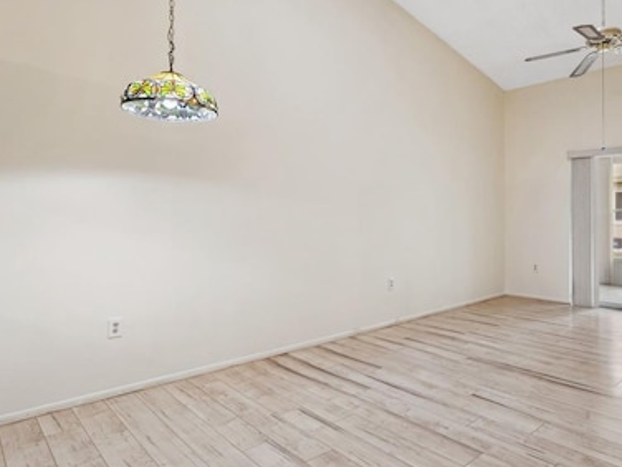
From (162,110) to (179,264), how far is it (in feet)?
4.74

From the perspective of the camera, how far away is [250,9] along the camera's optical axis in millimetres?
3969

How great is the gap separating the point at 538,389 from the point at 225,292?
2626 millimetres

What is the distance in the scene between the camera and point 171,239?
3.64 meters

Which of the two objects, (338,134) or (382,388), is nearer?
(382,388)

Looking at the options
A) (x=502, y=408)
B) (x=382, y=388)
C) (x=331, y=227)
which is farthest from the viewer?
(x=331, y=227)

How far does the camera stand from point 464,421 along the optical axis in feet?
8.55

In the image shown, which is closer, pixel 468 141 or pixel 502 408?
pixel 502 408

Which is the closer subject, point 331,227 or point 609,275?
point 331,227

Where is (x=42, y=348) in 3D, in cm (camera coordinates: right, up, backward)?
(-172, -75, -323)

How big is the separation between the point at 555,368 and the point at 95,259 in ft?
11.9

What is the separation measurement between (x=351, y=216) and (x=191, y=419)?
2.50 m

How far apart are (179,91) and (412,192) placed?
3489 mm

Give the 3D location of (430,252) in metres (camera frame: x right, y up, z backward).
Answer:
(1.60, -0.25, -5.47)

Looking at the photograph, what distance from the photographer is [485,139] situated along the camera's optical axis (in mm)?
6155

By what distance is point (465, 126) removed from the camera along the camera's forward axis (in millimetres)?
5857

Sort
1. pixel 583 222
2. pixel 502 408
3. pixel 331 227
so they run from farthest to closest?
pixel 583 222, pixel 331 227, pixel 502 408

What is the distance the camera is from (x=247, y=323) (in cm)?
404

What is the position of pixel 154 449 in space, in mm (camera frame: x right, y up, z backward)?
(-827, -1190, -2631)

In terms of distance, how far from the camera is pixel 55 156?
10.5 ft

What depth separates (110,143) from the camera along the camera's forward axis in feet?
11.1

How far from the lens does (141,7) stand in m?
3.47

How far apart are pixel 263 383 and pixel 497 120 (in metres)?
5.25
